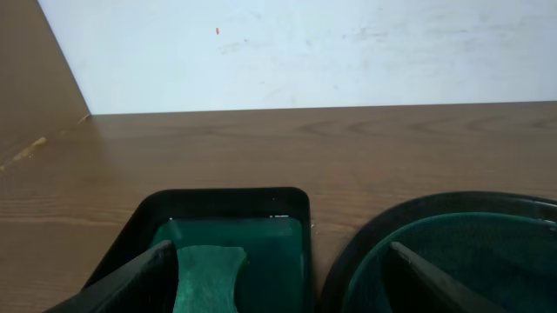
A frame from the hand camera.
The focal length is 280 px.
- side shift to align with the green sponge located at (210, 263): left by 62 millimetres
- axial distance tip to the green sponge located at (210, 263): 111 millimetres
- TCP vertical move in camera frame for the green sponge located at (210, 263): down
